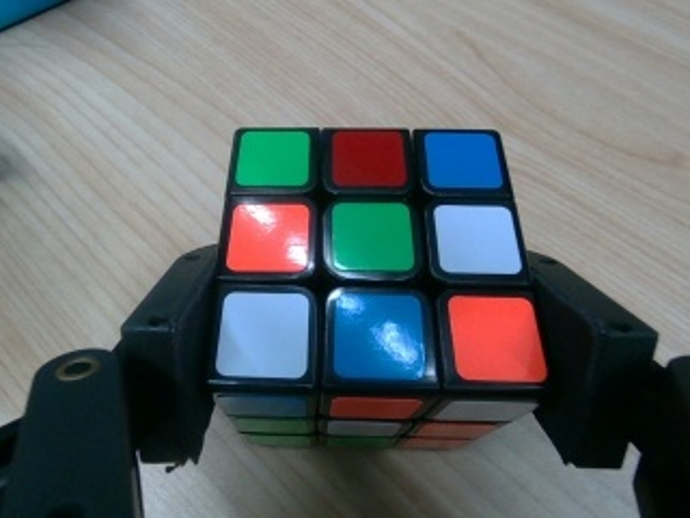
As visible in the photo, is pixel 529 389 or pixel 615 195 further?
pixel 615 195

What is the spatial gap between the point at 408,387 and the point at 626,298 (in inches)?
4.33

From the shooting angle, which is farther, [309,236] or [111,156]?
[111,156]

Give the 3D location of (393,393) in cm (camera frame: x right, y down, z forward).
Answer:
(0.7, 1.9, 6.5)

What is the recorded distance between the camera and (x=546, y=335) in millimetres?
74

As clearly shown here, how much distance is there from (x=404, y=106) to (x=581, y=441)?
139 millimetres

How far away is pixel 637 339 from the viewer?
0.063m

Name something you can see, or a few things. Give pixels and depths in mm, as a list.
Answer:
- puzzle cube (374, 253): 73 mm

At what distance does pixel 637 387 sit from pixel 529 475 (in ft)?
0.217

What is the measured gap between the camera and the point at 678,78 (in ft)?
0.627

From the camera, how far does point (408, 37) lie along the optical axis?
0.198 metres

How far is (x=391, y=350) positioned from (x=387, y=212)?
0.023 m

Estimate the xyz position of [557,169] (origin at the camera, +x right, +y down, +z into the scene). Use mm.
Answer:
(74, -31, 167)

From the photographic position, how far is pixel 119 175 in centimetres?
15.9

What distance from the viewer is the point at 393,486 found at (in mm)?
118

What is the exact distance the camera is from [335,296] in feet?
0.231

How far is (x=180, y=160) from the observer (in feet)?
0.535

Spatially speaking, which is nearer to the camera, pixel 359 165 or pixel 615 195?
pixel 359 165
